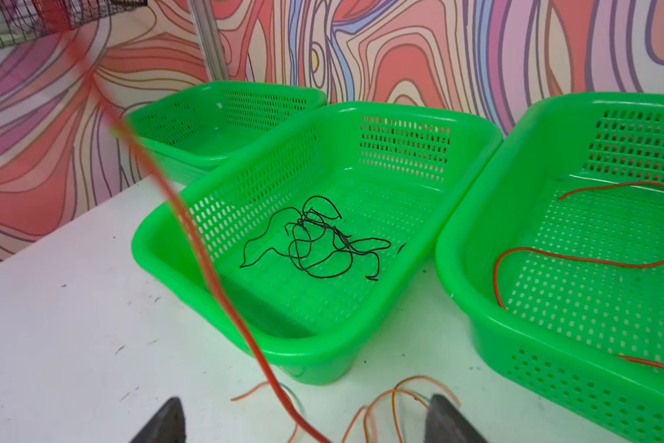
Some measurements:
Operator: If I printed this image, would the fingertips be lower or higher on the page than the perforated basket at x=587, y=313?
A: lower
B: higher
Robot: A: lower
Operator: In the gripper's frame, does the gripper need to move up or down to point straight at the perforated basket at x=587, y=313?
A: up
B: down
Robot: B: down
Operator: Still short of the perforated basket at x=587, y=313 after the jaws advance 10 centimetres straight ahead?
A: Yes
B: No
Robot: A: Yes
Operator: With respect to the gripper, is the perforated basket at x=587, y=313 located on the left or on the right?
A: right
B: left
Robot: A: right
